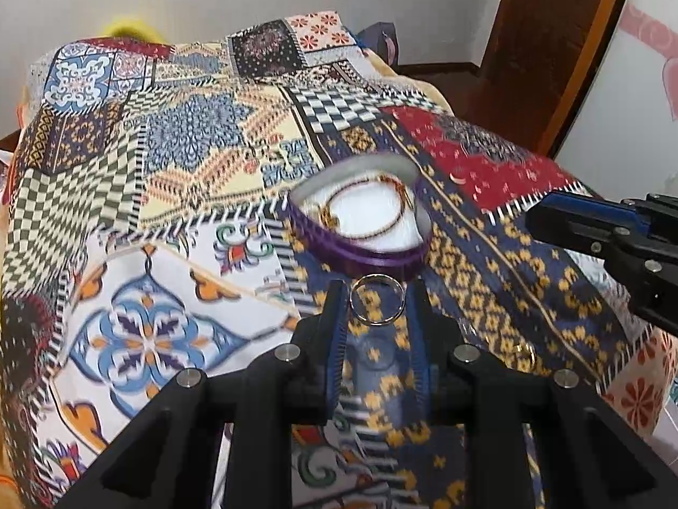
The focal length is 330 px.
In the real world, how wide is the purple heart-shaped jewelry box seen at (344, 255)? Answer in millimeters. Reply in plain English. The purple heart-shaped jewelry box seen at (344, 255) is roughly 93mm across.
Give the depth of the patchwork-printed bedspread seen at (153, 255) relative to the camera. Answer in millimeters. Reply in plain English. The camera is separated from the patchwork-printed bedspread seen at (153, 255) by 198mm.
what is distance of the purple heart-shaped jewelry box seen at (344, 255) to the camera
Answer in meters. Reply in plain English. In camera coordinates, the purple heart-shaped jewelry box seen at (344, 255) has a depth of 0.201m.
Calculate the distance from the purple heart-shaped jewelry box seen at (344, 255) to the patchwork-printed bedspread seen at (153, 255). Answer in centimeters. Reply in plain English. The Euclidean distance from the purple heart-shaped jewelry box seen at (344, 255) to the patchwork-printed bedspread seen at (153, 255) measures 14.3cm.
